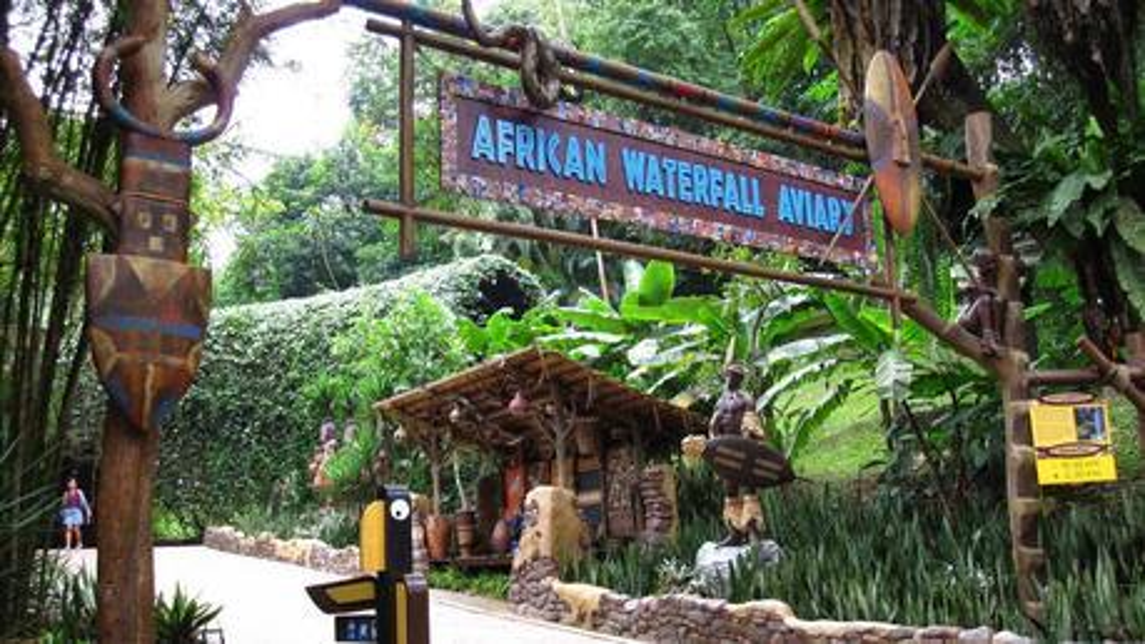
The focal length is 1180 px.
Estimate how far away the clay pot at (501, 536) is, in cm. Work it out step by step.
Endpoints: (502, 518), (499, 553)
Real size: about 40.1 cm
Size in pixels = sqrt((502 - 499)^2 + (553 - 518)^2) = 35 px
Distance from the camera = focal length * real size / size in pixels = 1180 * 40.1 / 35 = 1351.9 cm
